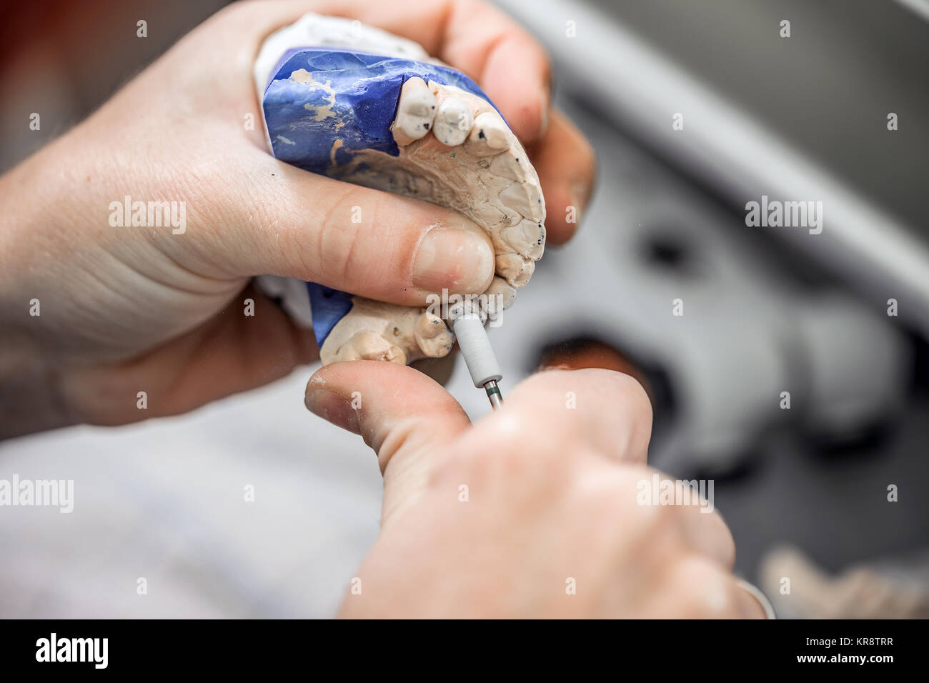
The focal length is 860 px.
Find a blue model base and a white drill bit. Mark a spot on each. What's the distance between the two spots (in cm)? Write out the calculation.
Blue model base: at (342, 118), depth ≈ 15.3 cm
White drill bit: at (477, 349), depth ≈ 16.0 cm
Offset across the image ≈ 4.8 cm
Depth offset = 16.0 − 15.3 = 0.7 cm
Straight-line distance = √(offset across the image² + depth offset²) = √(4.8² + 0.7²) = 4.9 cm
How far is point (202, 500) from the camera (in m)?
0.198
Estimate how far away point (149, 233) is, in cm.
18.6
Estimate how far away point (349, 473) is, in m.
0.181
